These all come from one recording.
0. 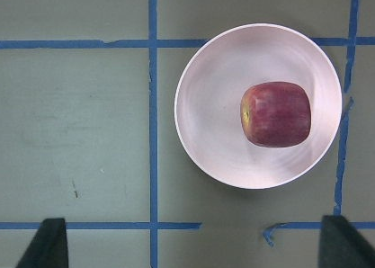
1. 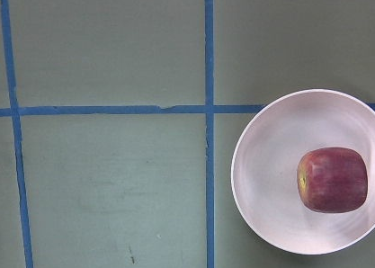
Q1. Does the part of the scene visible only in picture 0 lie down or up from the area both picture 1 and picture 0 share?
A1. down

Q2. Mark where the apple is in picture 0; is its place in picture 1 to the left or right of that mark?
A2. right

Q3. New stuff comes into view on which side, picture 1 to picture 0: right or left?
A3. right

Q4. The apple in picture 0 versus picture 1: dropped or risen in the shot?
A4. risen

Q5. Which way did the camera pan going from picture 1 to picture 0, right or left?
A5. right

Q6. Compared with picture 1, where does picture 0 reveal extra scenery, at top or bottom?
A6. bottom

